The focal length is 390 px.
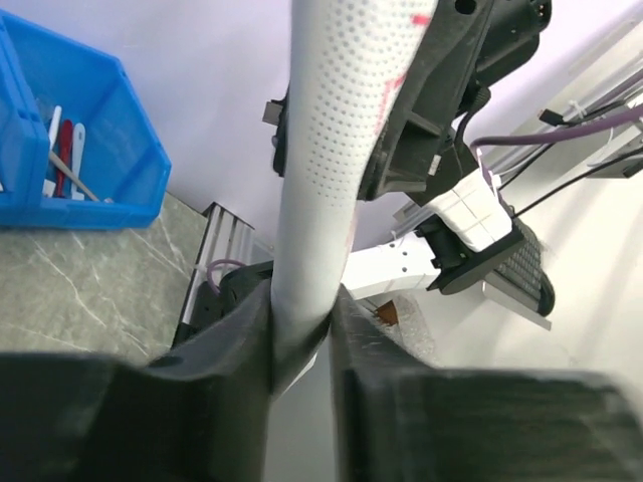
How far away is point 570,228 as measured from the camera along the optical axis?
90.0 centimetres

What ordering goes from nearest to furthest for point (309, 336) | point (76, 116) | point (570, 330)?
point (309, 336), point (76, 116), point (570, 330)

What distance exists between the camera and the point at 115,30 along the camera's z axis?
1.747 feet

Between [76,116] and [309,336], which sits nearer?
[309,336]

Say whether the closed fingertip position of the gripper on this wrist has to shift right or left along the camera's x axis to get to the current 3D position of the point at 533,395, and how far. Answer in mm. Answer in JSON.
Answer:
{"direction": "right", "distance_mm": 24}

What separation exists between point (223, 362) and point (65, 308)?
41.6 cm

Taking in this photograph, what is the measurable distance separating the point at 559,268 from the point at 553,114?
0.588 meters

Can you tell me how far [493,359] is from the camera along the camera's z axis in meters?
1.168

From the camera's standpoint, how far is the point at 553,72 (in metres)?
0.626

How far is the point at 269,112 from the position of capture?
0.173 metres

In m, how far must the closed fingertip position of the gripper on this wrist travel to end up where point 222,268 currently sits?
0.498

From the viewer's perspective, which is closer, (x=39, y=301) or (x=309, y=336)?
(x=309, y=336)

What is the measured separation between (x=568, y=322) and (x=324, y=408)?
83.8cm

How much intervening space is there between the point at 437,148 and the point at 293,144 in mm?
92

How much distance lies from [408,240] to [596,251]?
725mm

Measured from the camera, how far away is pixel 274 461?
47.7cm

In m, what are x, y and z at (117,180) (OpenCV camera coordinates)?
(-0.278, -0.087, 0.534)

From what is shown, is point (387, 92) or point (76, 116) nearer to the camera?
point (387, 92)

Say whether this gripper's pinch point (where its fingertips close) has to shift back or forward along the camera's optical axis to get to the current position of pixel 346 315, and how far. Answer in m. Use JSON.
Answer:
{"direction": "back", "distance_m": 0.044}

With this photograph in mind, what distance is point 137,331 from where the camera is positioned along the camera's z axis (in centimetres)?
45.2

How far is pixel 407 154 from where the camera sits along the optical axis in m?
0.156

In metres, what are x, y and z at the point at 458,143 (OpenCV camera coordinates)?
(0.099, -0.072, 0.280)

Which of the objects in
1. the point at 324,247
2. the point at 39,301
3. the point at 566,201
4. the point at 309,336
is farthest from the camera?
the point at 566,201

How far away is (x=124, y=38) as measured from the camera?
1.769 feet

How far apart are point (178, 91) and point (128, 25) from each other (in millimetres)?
102

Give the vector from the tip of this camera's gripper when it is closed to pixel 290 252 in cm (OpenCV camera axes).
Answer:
(-0.2, -1.5, -4.7)

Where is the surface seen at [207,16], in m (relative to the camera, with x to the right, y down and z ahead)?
(-0.153, -0.308, 0.529)
